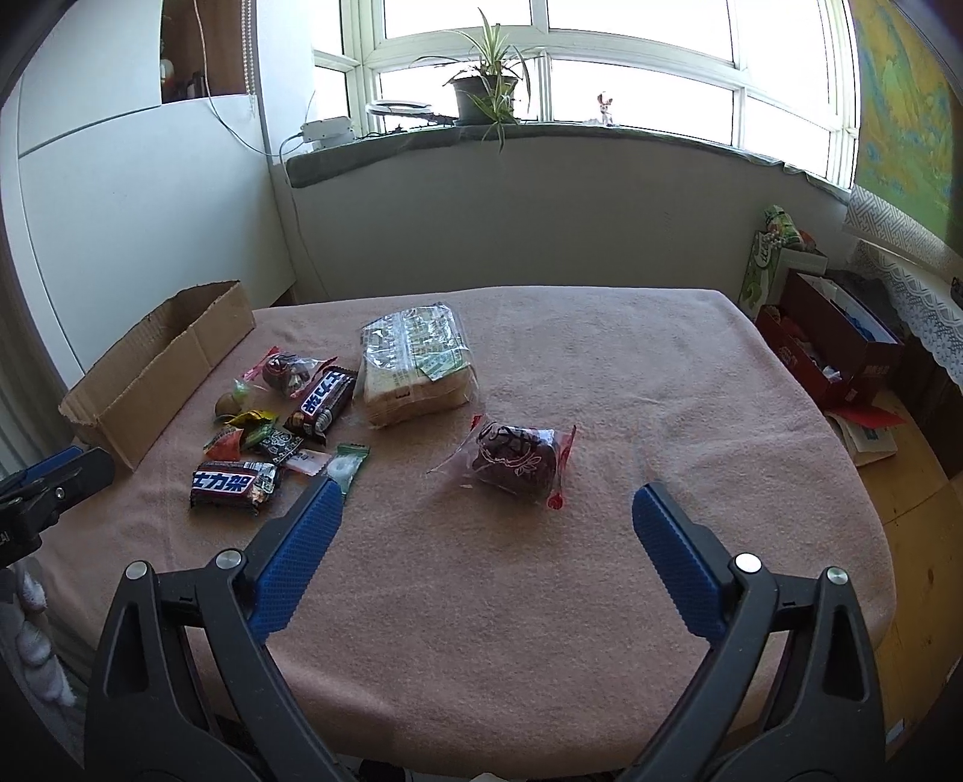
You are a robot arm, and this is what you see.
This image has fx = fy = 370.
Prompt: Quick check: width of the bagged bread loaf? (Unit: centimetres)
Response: approx. 7.8 centimeters

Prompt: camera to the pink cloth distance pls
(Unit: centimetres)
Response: approx. 14.2 centimeters

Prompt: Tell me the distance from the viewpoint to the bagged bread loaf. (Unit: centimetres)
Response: approx. 24.6 centimeters

